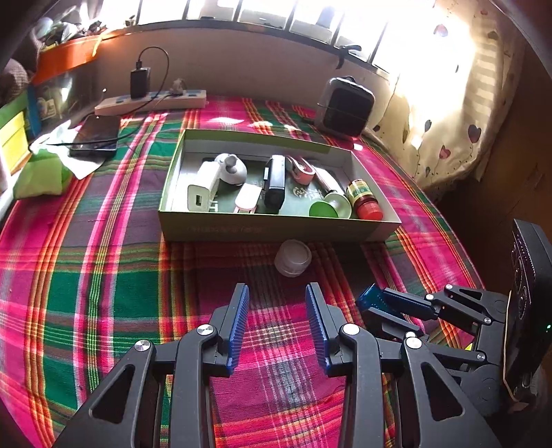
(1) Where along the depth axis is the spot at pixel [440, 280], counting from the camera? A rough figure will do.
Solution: 9 inches
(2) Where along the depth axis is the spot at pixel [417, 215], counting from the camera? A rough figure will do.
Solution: 12 inches
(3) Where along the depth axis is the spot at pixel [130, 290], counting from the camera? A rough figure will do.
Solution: 5 inches
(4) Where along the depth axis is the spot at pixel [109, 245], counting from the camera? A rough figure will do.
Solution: 6 inches
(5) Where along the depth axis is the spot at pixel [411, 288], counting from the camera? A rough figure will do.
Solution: 8 inches
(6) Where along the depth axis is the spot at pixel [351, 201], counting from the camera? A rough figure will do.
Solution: 10 inches
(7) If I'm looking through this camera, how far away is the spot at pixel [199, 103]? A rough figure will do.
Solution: 14 inches
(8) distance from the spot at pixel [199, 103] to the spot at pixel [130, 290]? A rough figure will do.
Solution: 15 inches
